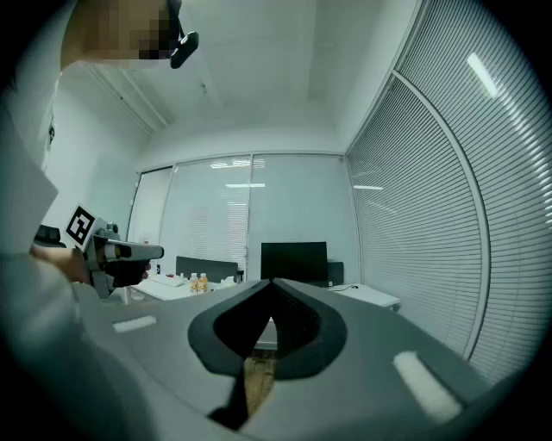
What's the depth to pixel 332,133? Answer in a sentence.
Pixel 332,133 appears at a camera distance of 5.3 feet.

So how far away from us is the monitor @ 293,260 in this picture? Answer in a sentence.
The range from the camera to the monitor @ 293,260 is 3.8 feet.

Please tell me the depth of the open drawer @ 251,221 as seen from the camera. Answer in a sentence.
The camera can't see the open drawer from here.

